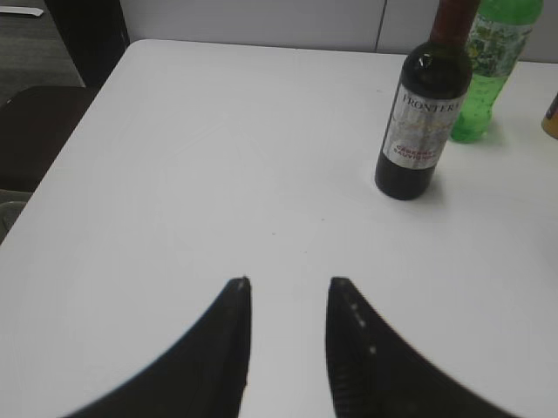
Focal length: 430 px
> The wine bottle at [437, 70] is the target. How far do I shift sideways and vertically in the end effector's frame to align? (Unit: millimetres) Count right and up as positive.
(+122, +46)
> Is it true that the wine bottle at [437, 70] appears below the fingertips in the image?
no
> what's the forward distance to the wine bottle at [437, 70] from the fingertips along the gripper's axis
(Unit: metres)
0.26
